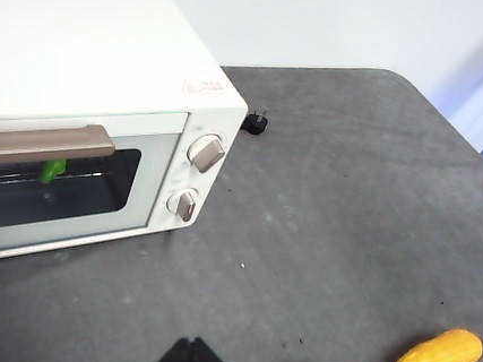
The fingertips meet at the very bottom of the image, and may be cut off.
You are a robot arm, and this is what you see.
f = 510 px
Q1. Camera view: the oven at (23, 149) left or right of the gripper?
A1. left

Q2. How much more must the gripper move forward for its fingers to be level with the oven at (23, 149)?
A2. 25.7 centimetres

